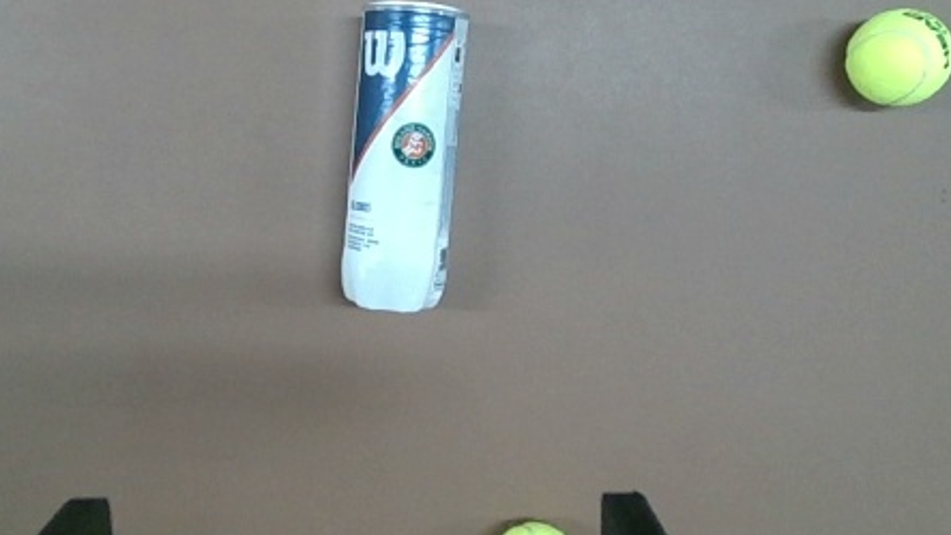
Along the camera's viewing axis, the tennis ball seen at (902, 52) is 551 mm out.
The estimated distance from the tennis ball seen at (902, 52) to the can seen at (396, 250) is 364 mm.
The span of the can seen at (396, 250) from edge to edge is 69 mm.
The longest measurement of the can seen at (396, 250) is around 209 mm.
